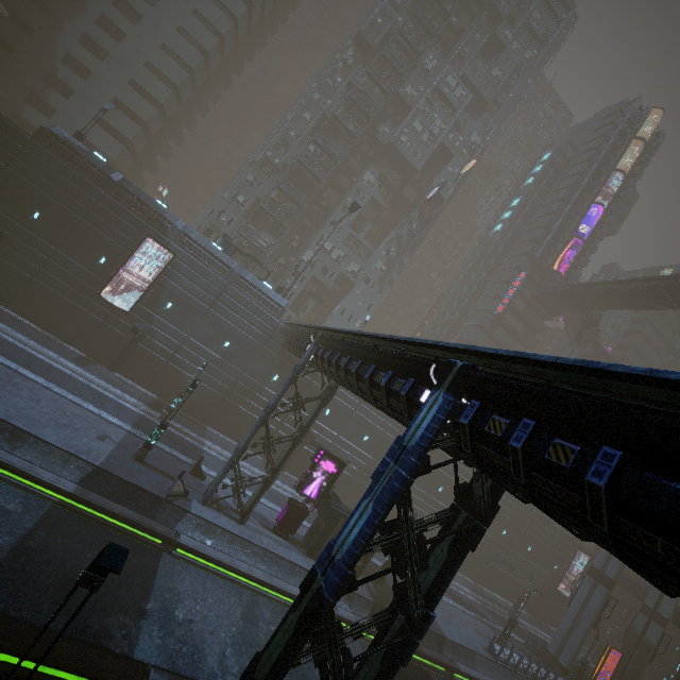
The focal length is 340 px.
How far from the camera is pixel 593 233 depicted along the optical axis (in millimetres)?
57656

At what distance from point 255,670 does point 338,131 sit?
2129 inches

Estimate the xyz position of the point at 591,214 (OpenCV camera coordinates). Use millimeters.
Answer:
(45753, -22925, 61906)

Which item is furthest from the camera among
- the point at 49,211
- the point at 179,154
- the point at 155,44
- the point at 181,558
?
the point at 179,154

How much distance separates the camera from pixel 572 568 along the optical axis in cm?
4869

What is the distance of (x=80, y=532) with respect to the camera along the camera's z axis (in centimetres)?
1398

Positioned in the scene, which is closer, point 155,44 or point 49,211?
point 49,211

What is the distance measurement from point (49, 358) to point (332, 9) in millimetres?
97594

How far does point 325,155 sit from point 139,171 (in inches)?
1020

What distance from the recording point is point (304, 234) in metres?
47.7

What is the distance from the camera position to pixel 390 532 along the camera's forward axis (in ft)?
28.2

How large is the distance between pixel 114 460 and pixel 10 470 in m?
4.30

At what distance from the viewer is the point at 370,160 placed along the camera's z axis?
4984cm

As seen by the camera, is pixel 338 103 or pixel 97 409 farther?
pixel 338 103

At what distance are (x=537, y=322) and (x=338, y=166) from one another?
41.6 m

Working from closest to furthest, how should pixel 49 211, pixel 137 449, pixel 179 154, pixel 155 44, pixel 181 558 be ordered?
pixel 181 558
pixel 137 449
pixel 49 211
pixel 155 44
pixel 179 154

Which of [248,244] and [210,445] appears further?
[248,244]

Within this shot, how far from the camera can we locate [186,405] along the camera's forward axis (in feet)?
103

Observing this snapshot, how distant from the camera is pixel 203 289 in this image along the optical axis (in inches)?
1222

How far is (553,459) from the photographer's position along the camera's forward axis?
524 cm

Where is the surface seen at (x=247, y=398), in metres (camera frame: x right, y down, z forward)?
(-9.01, 5.71, 32.94)

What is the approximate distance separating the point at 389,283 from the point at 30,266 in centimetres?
4096

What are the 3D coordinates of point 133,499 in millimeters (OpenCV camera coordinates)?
(-10295, 7966, 16938)
